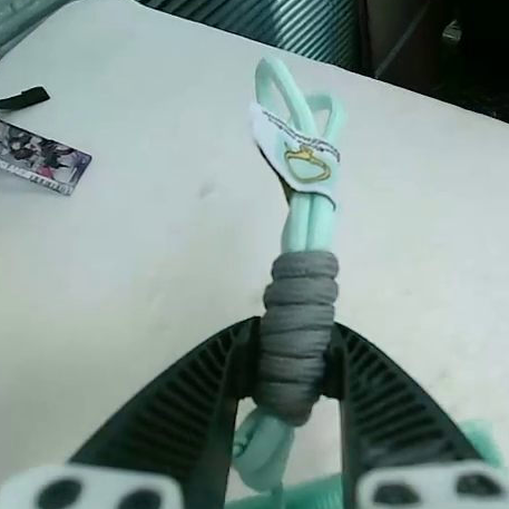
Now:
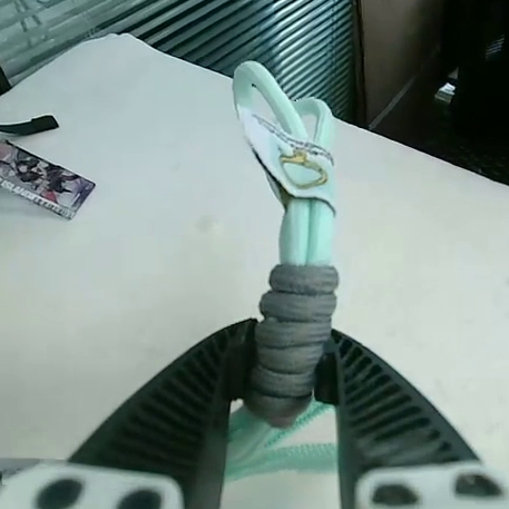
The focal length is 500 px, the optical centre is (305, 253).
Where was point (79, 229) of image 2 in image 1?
[78, 206]
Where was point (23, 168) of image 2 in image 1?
[16, 145]
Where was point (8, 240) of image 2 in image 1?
[8, 220]
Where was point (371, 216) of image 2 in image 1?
[378, 173]
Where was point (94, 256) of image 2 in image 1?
[96, 233]
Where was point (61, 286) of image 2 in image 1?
[66, 266]
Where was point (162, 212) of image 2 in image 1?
[161, 182]
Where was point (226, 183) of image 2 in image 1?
[225, 147]
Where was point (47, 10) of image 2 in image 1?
out of view
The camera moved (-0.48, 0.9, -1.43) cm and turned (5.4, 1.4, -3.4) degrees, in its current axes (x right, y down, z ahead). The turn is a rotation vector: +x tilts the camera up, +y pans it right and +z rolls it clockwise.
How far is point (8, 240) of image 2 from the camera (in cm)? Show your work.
Match in image 1: (8, 220)
Lens distortion: small
Corrected for the turn = (8, 220) rotated by (-5.4, -1.4, 3.4) degrees = (-7, 249)
Shift in x = -7 - 8 = -15 px
Pixels from centre = -7 - 305 = -312 px
Depth = (focal length * move right - pixels from centre * move ahead) / shift = (500 * (-0.48) - (-312) * (-1.43)) / (-15) = (-240 - 446.16) / (-15) = -686.16 / (-15) = 45.7 cm
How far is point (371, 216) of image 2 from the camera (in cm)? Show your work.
Match in image 1: (378, 173)
Lens distortion: small
Corrected for the turn = (378, 173) rotated by (-5.4, -1.4, 3.4) degrees = (368, 225)
Shift in y = 225 - 216 = 9 px, too small to triangulate
Estimated depth ~ 46.4 cm
